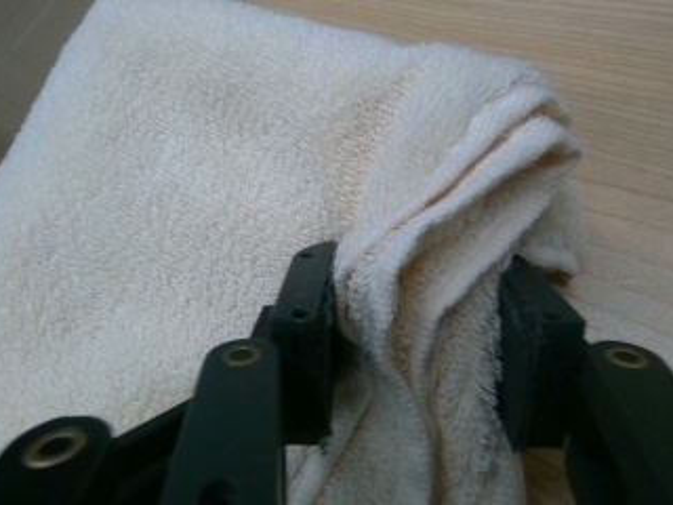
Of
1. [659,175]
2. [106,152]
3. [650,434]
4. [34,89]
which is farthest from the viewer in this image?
[34,89]

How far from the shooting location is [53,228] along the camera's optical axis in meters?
0.126

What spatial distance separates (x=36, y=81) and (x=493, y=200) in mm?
222

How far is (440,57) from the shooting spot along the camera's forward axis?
0.089 m

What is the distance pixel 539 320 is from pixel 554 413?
0.016 meters

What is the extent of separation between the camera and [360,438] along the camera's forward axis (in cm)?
8.8

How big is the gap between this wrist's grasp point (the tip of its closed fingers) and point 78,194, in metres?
0.089

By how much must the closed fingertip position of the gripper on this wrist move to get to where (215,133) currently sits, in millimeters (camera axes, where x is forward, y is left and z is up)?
(4, 46, 36)

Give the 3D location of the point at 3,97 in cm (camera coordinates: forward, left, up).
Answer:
(20.9, 14.6, 6.8)

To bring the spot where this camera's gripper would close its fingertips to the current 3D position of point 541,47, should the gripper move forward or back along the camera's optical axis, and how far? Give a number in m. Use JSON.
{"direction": "forward", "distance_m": 0.023}

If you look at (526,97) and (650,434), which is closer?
(650,434)

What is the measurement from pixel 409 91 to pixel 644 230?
0.213 feet

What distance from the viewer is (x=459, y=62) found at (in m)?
0.087

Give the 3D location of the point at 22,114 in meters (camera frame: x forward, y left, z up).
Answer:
(0.217, 0.143, 0.063)

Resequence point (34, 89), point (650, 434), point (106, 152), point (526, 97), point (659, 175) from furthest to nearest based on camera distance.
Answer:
point (34, 89) → point (106, 152) → point (659, 175) → point (526, 97) → point (650, 434)

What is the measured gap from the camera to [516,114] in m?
0.080

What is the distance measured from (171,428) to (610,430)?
2.31 inches

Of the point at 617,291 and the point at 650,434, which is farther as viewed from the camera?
the point at 617,291

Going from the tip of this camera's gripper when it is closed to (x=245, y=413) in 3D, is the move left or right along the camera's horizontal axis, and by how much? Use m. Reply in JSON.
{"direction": "left", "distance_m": 0.027}

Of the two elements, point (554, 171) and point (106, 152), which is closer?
point (554, 171)

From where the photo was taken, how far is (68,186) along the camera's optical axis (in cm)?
12.8

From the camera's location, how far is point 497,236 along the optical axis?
0.276 feet

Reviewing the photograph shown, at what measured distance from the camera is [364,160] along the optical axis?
0.093 m

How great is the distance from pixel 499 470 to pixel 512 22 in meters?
0.132

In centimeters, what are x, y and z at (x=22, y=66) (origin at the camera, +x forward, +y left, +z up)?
(20.8, 13.7, 8.2)

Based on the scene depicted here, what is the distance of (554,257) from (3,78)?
0.764 feet

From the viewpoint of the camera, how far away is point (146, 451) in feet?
0.206
